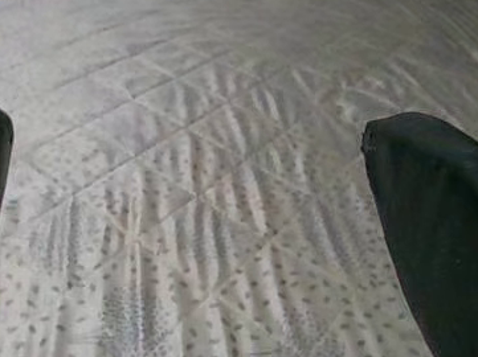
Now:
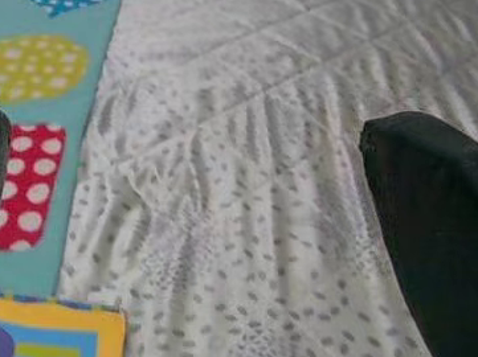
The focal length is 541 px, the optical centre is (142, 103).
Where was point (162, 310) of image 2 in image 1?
out of view
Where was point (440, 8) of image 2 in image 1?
[257, 85]
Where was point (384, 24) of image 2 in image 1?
[202, 107]
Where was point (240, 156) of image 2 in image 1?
[36, 272]
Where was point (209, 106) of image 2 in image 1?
[15, 218]
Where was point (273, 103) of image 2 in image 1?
[79, 208]
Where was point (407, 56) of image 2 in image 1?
[217, 141]
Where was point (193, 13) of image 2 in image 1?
[22, 110]
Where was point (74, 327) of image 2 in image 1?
out of view
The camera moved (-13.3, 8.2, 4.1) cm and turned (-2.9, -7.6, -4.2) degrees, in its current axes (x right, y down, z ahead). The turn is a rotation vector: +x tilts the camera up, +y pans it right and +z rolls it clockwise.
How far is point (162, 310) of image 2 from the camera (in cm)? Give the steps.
In image 1: out of view, so can't triangulate
Depth: about 37.2 cm
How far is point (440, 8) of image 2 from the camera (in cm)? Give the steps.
In image 1: (257, 85)
Lens distortion: small
Without the rotation = (257, 85) rotated by (2.9, 7.6, 4.2) degrees = (337, 68)
Shift in x = 337 - 440 = -103 px
Pixels from centre = 337 - 142 = 195 px
Depth = (focal length * move right - pixels from centre * move ahead) / shift = (541 * (-13.3) - 195 * 4.1) / (-103) = (-7195.3 - 799.5) / (-103) = -7994.8 / (-103) = 77.6 cm
